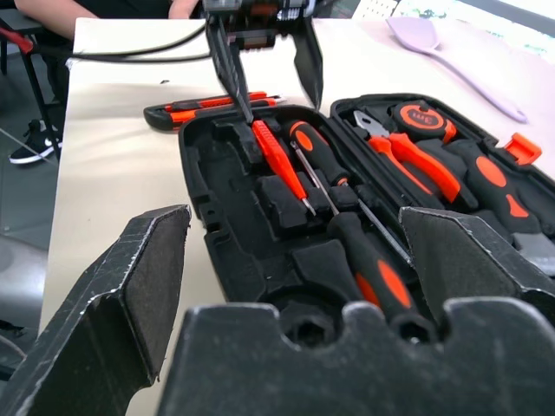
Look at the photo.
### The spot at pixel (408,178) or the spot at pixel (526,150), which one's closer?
spot at pixel (408,178)

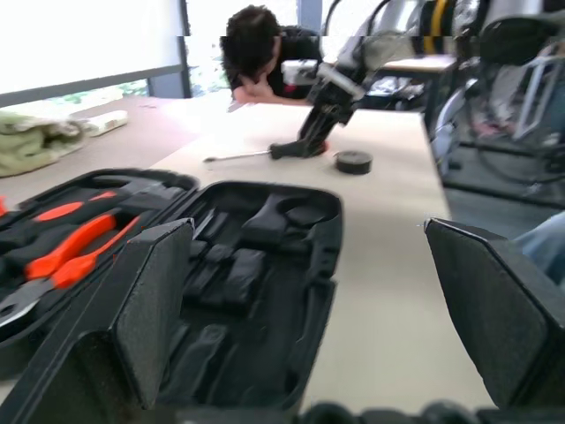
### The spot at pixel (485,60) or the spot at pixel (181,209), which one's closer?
spot at pixel (181,209)

